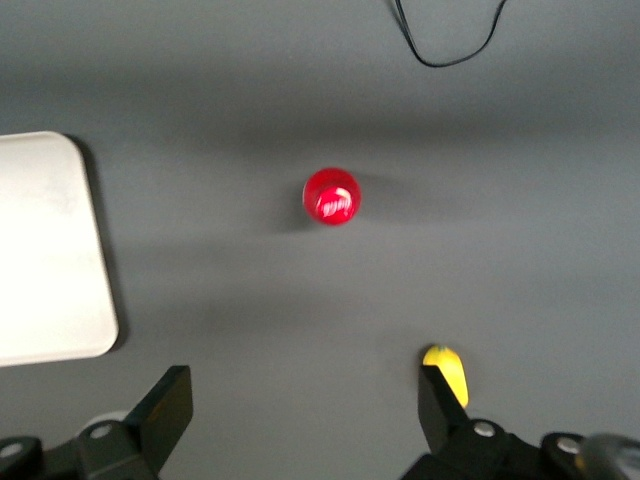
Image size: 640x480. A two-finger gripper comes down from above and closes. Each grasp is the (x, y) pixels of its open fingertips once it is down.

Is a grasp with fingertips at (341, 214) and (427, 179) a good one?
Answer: No

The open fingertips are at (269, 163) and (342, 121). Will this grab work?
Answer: No

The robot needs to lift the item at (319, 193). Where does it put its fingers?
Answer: [[302, 223], [362, 167]]

